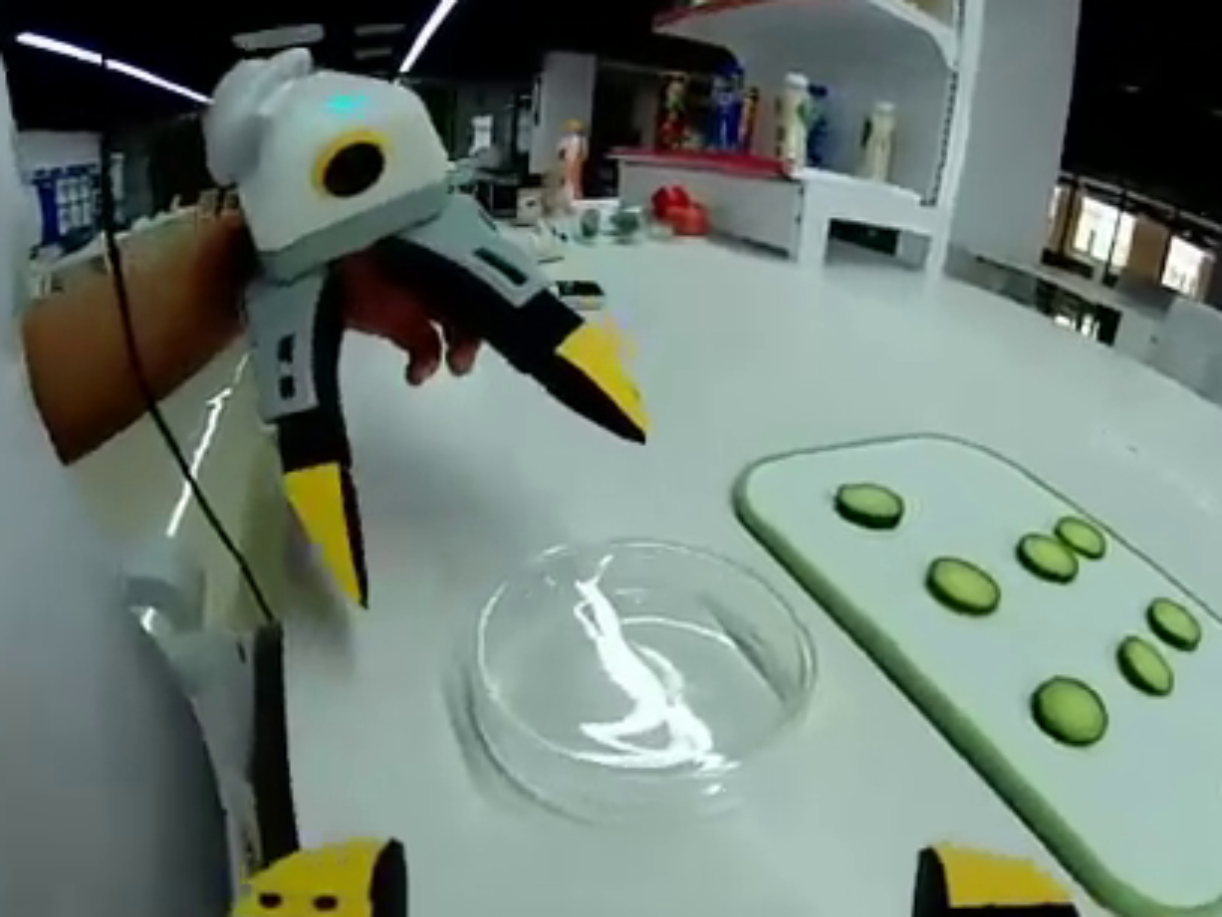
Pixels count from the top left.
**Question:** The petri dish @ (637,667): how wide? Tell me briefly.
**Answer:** Around 11.1 centimetres across.

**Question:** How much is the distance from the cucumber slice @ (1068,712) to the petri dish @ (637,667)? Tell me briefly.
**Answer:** Roughly 15.0 centimetres.

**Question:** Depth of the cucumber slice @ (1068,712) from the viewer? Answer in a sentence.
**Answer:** That's 17.9 centimetres.

